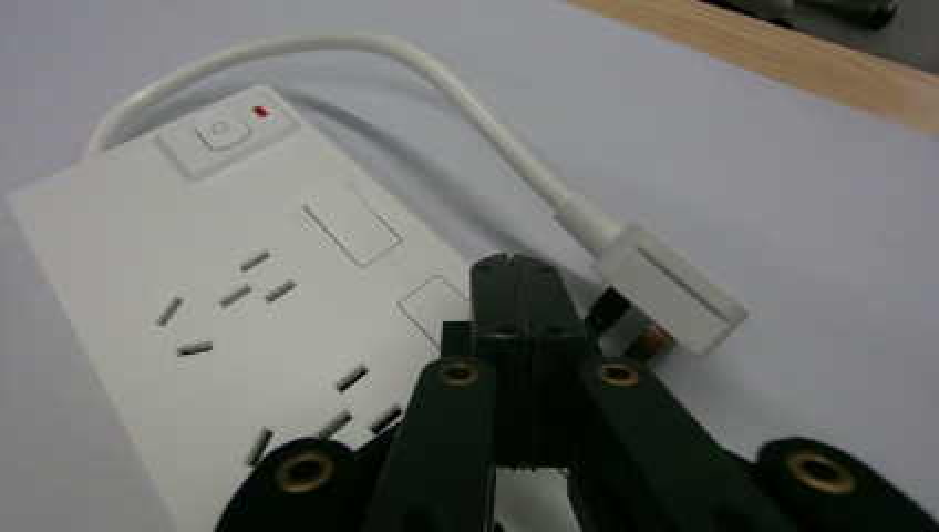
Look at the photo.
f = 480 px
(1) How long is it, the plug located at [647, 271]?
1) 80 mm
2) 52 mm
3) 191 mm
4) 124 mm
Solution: 2)
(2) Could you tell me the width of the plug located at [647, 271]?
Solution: 15 mm.
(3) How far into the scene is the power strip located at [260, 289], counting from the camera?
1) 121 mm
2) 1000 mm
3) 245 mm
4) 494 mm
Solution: 1)
